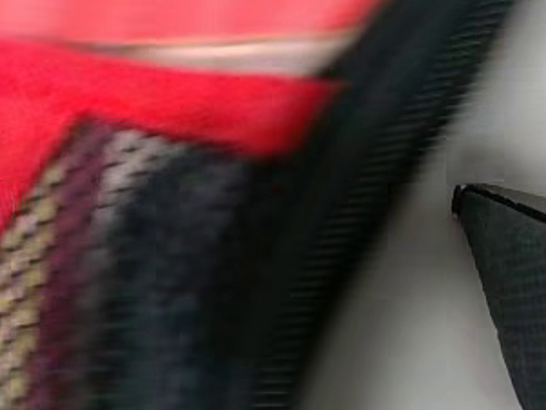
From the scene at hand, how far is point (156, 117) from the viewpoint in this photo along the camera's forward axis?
106mm

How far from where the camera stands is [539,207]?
90 mm

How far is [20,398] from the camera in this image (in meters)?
0.105

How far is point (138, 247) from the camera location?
10.3cm

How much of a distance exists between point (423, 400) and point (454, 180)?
0.100ft

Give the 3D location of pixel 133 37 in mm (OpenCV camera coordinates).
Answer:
(-23, -28, 115)

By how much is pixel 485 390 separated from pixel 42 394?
2.43 inches

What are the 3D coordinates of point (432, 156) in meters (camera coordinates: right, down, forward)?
(0.022, -0.007, 0.108)

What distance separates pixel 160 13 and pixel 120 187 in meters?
0.031

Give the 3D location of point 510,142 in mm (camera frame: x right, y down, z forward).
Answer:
(32, -9, 106)

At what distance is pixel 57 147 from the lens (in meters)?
0.111

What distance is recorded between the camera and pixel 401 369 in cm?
10.6

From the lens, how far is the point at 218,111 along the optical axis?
10.3 centimetres

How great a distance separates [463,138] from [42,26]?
0.072 meters

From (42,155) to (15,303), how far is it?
24mm

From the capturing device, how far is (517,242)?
9.3 centimetres

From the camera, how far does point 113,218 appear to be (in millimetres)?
104
